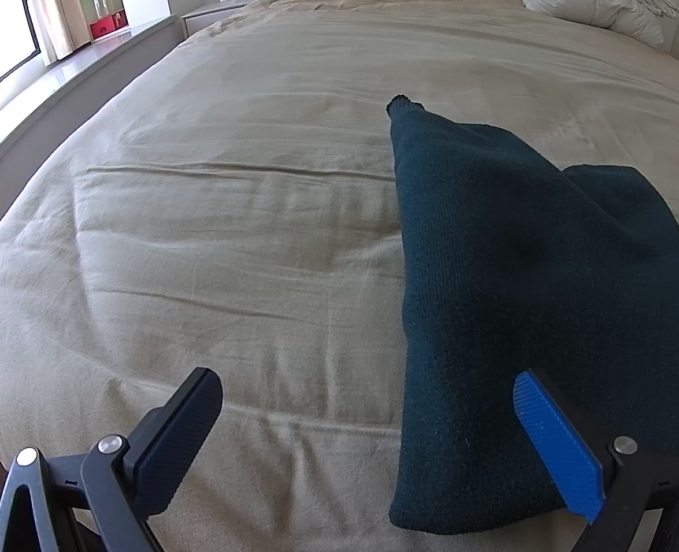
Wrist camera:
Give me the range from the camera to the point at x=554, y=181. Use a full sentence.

The distance between the lens and the point at x=554, y=181 is 20.8 cm.

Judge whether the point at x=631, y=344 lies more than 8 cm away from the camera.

yes

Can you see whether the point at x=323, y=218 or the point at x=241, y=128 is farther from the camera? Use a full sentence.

Of the point at x=323, y=218 and the point at x=241, y=128, the one sitting further away is the point at x=241, y=128.

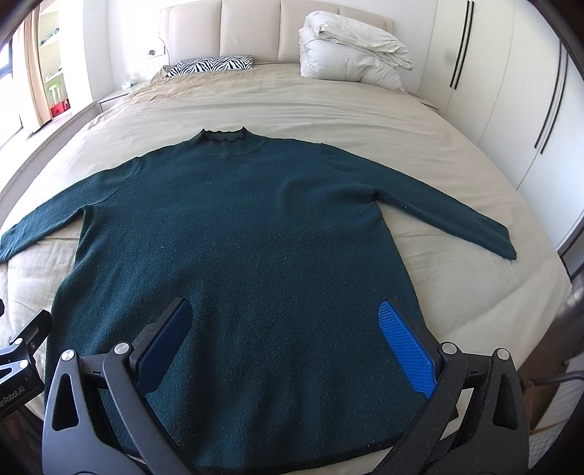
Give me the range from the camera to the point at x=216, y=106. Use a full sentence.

The distance between the lens and the point at x=216, y=106 is 62.7 cm.

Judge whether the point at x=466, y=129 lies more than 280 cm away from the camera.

no

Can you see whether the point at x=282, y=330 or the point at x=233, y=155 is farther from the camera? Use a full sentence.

Of the point at x=282, y=330 and the point at x=233, y=155, the one sitting further away is the point at x=233, y=155.

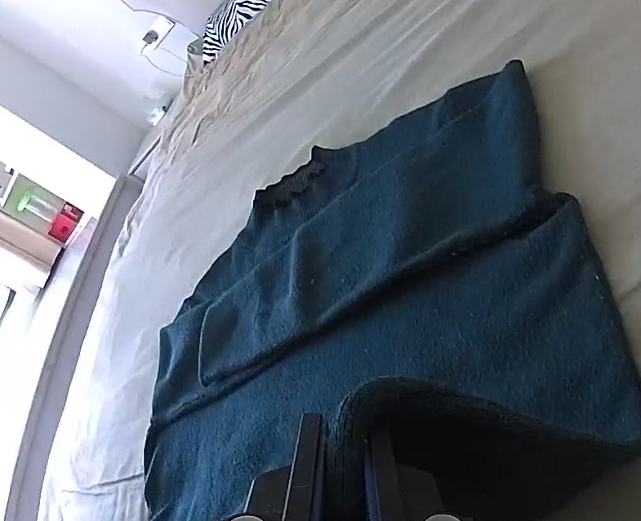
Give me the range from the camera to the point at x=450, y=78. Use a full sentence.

The distance between the lens and the point at x=450, y=78 is 46.8 cm.

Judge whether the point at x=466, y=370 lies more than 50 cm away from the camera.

no

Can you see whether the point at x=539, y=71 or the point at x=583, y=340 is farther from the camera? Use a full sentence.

Of the point at x=539, y=71 and the point at x=583, y=340, the one sitting further away is the point at x=539, y=71.

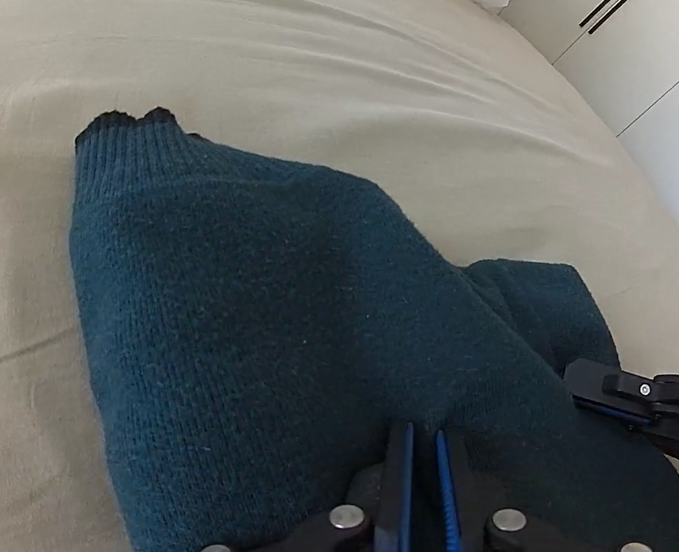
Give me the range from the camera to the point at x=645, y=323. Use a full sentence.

The distance between the lens and the point at x=645, y=323 is 30.7 cm.

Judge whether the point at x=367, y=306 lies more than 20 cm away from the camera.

no

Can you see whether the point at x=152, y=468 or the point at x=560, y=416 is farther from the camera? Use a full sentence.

Of the point at x=152, y=468 and the point at x=560, y=416, the one sitting further away is the point at x=560, y=416.

